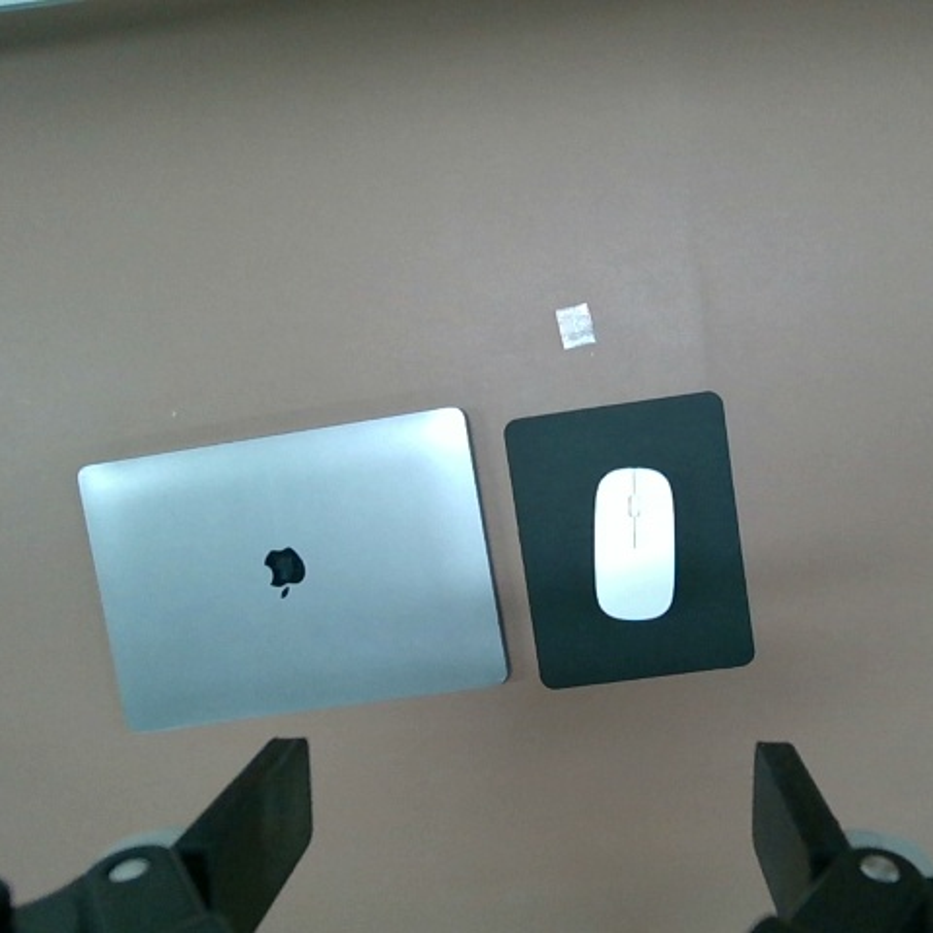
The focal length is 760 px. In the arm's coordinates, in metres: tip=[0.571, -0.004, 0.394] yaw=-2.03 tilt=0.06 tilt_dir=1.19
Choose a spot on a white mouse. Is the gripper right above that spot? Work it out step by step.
White mouse: at (634, 514)
Where the gripper would land: (601, 509)
Gap right in the image: about 0.025 m
Gap up in the image: about -0.002 m
Image right, in the arm's axes = (cos(yaw), sin(yaw)) = (cos(-2.03), sin(-2.03)) = (-0.443, -0.896)
Image up, in the arm's axes = (-sin(yaw), cos(yaw)) = (0.896, -0.443)
Move = gap right * image right + gap up * image up = 0.025 * (-0.443, -0.896) + (-0.002) * (0.896, -0.443) = (-0.013, -0.022) m
New position = tip + move = (0.571, -0.004) + (-0.013, -0.022) = (0.558, -0.026) m
Length of the move = sqrt((-0.013)^2 + (-0.022)^2) = 0.026 m
Lined up (within 0.02 m)? 0.026 >= 0.02, so no
